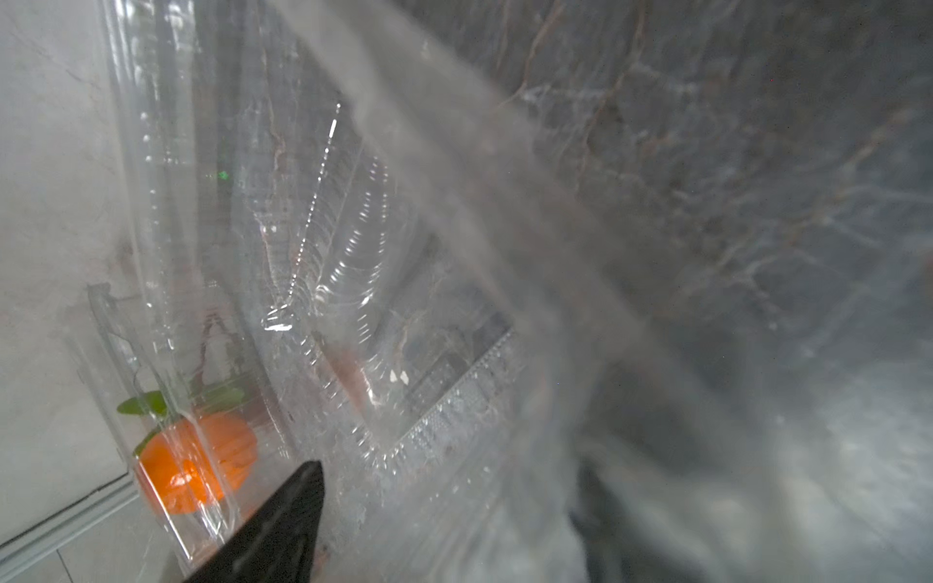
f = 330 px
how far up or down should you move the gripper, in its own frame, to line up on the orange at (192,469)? The TCP, moving up or down in the end effector's frame to center on the orange at (192,469), needs to go 8.3 centimeters down.
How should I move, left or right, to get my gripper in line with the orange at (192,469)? To grasp the orange at (192,469), the jaws have to slide left.
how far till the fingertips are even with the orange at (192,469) The fingertips would come level with the orange at (192,469) after a forward move of 6.3 centimeters.
